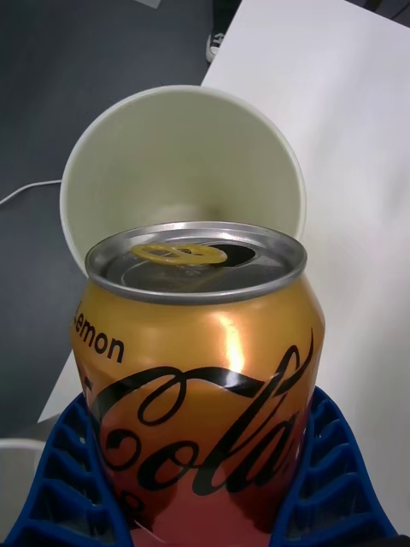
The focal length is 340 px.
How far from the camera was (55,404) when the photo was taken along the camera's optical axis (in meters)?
0.47

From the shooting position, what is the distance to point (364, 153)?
0.57 metres

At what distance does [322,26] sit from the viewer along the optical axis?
0.60m

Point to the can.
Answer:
(201,376)

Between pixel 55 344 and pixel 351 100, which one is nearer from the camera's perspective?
pixel 351 100

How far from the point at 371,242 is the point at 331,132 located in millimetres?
199

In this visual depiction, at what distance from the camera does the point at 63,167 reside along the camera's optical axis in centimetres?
133.1

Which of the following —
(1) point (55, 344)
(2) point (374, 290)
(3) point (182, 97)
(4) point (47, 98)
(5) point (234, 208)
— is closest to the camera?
(3) point (182, 97)

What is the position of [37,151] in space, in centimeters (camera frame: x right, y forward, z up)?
(-66.9, 133.8, 49.7)

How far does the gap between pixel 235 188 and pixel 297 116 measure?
11.03 inches

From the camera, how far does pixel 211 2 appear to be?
1.49 metres

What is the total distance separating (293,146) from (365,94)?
0.561 feet

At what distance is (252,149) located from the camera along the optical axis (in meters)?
0.33

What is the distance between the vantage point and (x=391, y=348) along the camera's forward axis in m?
0.52

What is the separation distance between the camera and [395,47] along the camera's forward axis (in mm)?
605

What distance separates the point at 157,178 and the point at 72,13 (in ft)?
5.14

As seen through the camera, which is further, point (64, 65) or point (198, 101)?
point (64, 65)

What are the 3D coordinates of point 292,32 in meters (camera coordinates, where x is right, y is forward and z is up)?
(0.159, 0.596, 0.437)
